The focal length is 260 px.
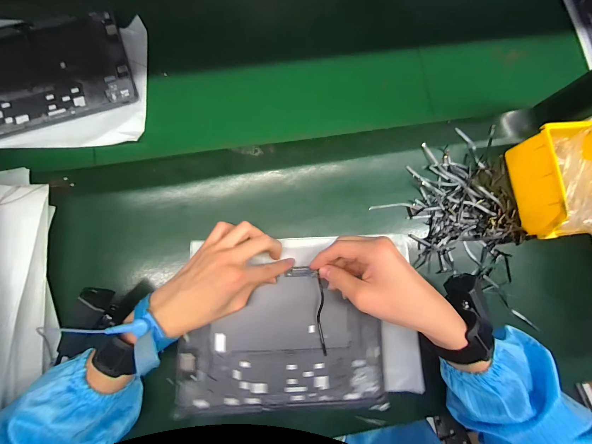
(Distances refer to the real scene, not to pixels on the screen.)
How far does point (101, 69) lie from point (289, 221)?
0.352 m

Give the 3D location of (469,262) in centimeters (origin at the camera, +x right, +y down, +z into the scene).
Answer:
(24.3, 5.6, 36.1)

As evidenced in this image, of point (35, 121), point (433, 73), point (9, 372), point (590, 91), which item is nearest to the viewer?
point (9, 372)

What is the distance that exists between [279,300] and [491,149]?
379mm

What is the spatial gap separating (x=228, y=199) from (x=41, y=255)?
0.738 feet

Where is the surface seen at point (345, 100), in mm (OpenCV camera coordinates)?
(97, -238, 502)

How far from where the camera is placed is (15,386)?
275mm

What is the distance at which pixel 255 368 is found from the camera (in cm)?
32.4

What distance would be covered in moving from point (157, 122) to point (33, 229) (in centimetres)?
20.1

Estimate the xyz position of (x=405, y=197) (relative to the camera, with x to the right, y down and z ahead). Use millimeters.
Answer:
(157, -35, 369)

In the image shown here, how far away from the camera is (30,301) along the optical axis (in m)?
0.293

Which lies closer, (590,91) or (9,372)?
(9,372)

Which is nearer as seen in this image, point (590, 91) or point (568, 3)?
point (590, 91)

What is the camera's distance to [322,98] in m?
0.507

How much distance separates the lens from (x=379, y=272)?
25.4cm

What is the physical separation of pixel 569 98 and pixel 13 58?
774mm

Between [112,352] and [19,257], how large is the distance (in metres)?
0.156

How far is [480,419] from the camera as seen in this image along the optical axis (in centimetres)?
25.8

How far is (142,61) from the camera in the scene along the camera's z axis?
38.1cm

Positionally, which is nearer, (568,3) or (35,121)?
(35,121)

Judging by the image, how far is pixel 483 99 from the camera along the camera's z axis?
0.417 m

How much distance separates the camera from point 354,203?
0.365m

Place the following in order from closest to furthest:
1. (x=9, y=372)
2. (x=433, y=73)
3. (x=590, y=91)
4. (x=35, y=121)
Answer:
1. (x=9, y=372)
2. (x=590, y=91)
3. (x=35, y=121)
4. (x=433, y=73)
